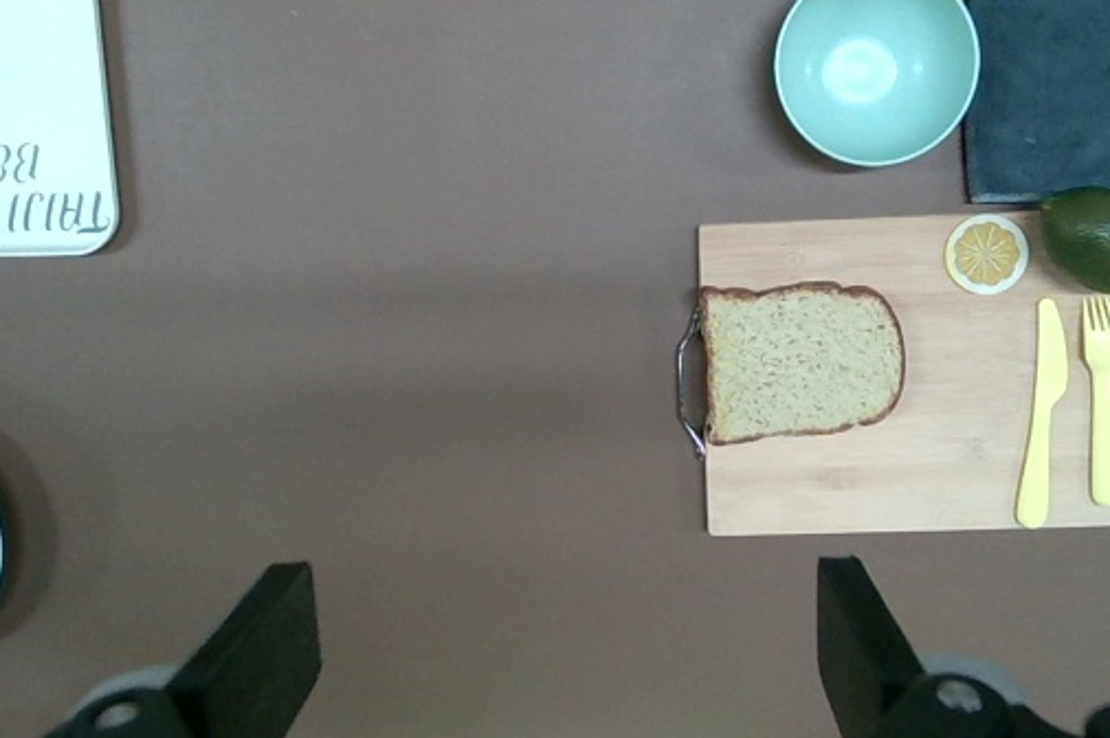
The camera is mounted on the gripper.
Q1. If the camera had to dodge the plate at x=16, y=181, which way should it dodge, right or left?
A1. right

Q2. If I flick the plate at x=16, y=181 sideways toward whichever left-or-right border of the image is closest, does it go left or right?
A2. left

